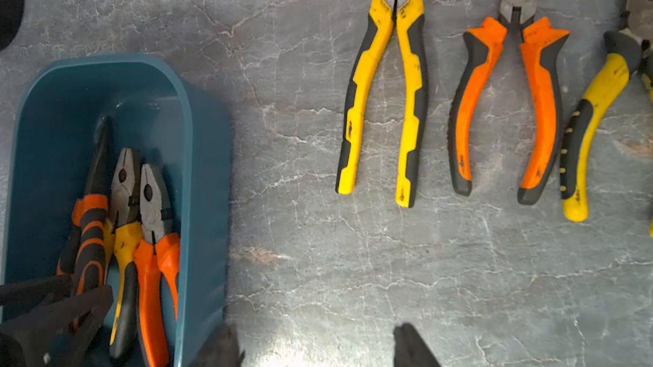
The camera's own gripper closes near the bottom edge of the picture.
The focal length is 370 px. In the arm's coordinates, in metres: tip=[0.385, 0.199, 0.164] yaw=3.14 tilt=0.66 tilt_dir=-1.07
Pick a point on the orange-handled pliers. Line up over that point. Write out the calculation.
Orange-handled pliers: pixel (541, 39)
Going straight down, the gripper lands at: (393, 248)
Error right in the picture ≈ 0.084 m
Error up in the picture ≈ 0.113 m
Picture right, in the arm's axes = (cos(yaw), sin(yaw)) = (cos(3.14), sin(3.14)) = (-1.000, 0.002)
Picture up, in the arm's axes = (-sin(yaw), cos(yaw)) = (-0.002, -1.000)
Move = error right × picture right + error up × picture up = 0.084 × (-1.000, 0.002) + 0.113 × (-0.002, -1.000) = (-0.084, -0.113) m
Target = tip + move = (0.385, 0.199) + (-0.084, -0.113) = (0.301, 0.086) m
Distance to move = √((-0.084)² + (-0.113)²) = 0.141 m
Lined up to begin with (within 0.02 m)? 0.141 ≥ 0.02, so no
